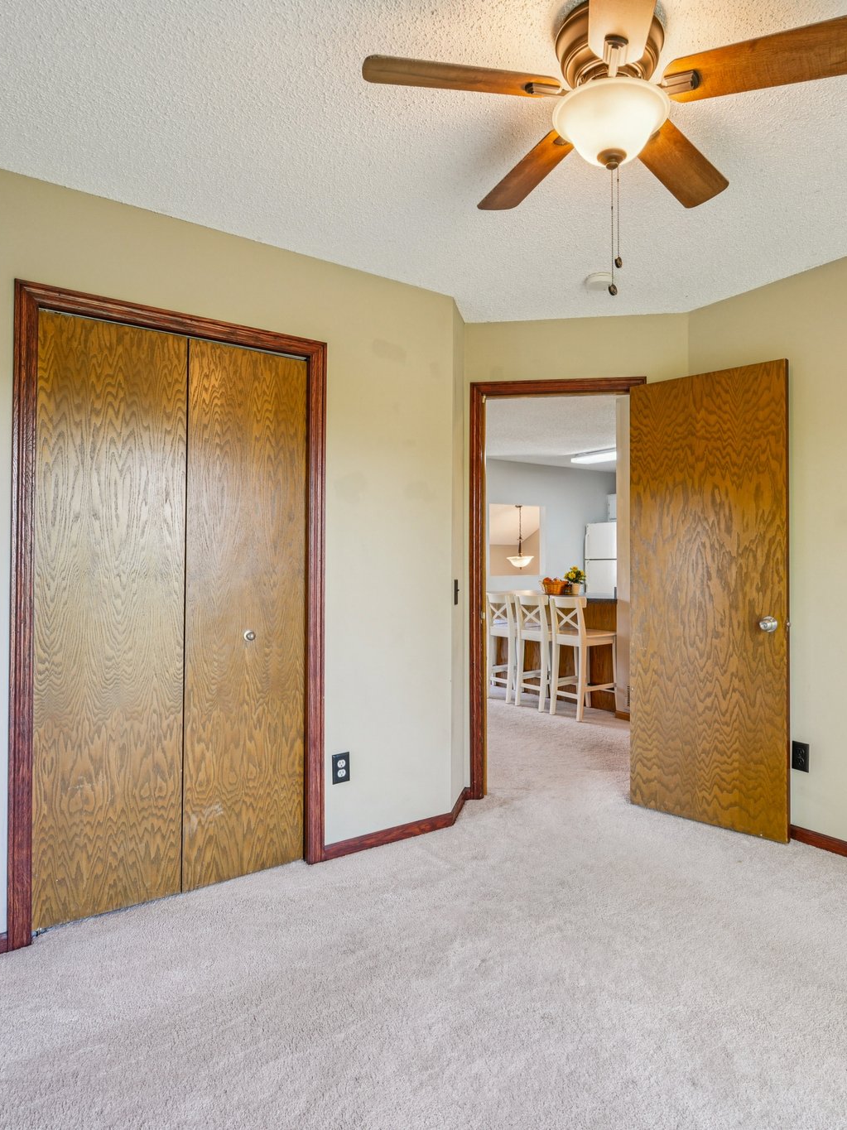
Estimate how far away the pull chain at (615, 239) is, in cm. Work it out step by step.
Endpoints: (616, 167), (615, 295)
Actual size ≈ 29.0 cm
Apparent size = √((616 − 615)² + (295 − 167)²) = 128 px
Focal length ≈ 660 px
Depth = focal length × actual size / apparent size = 660 × 29.0 / 128 = 149.5 cm
